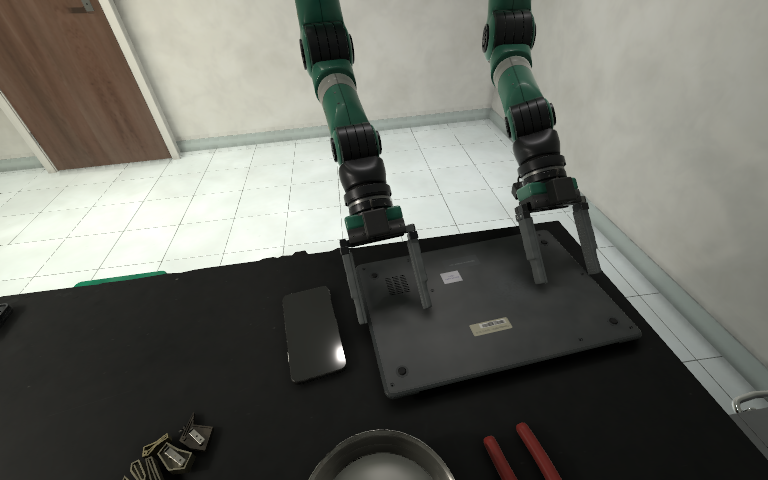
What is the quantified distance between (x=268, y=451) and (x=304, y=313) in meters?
0.18

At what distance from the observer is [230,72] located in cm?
243.9

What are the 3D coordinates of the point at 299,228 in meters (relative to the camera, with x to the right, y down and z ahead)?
(-0.455, -0.062, 1.945)

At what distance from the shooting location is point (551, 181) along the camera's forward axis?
1.720ft

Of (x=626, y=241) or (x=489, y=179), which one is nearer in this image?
(x=626, y=241)

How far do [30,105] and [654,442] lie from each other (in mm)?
3341

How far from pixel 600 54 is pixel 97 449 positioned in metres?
2.12

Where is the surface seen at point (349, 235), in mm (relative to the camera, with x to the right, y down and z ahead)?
(-48, -6, 499)

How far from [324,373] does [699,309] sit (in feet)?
5.00

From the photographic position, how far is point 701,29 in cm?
120.2

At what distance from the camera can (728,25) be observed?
3.675 feet

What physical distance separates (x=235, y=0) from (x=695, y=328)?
2.86m

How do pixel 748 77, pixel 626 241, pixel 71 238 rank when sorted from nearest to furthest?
pixel 748 77 < pixel 626 241 < pixel 71 238

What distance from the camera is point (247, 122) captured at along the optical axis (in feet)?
8.75

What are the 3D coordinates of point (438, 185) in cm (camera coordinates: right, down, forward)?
(33.3, -33.3, 220.8)

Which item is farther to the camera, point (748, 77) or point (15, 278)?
point (15, 278)

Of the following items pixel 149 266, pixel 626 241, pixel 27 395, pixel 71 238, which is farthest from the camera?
pixel 71 238

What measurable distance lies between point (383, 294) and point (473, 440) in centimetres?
22.2

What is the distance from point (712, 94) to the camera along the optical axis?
119.5 centimetres

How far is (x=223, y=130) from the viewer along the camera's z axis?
2.68m

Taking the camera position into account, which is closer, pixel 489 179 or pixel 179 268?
pixel 179 268

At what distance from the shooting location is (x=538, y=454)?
37.4cm

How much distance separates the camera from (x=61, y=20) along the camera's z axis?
6.711 ft
